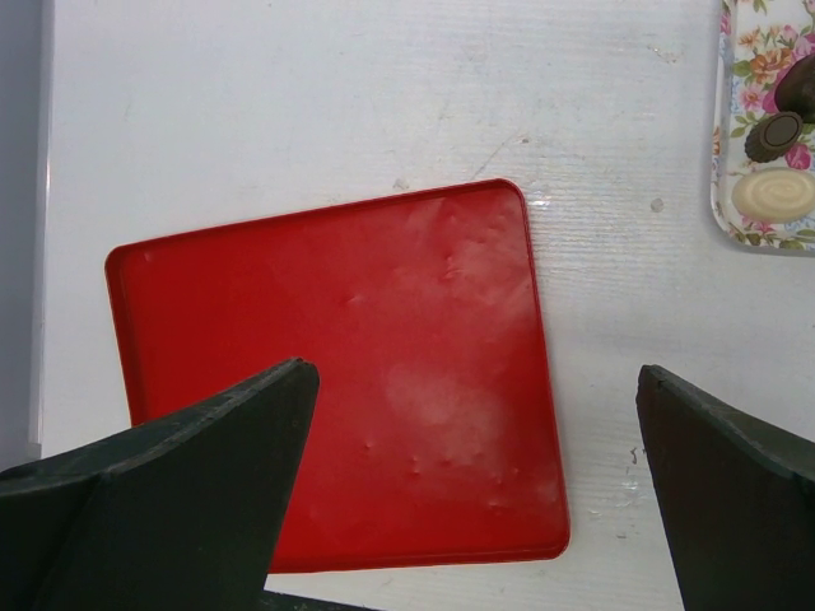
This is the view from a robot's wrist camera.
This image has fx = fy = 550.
Would a small leftward step of the gripper, as seen by the wrist camera, shrink its side-to-side gap to the shallow red plastic lid? yes
If a rail moved the gripper sideways until it reached the shallow red plastic lid, would it carry the gripper left or right in the camera image? left
